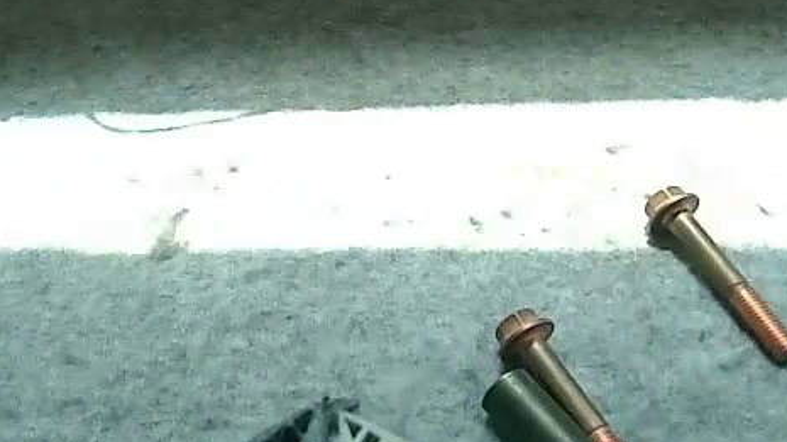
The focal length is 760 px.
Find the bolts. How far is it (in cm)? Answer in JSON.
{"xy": [721, 270], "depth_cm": 26.5}
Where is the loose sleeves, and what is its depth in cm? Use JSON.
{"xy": [539, 422], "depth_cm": 22.2}
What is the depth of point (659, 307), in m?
0.267
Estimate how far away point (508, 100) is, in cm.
34.3
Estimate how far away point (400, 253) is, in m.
0.285
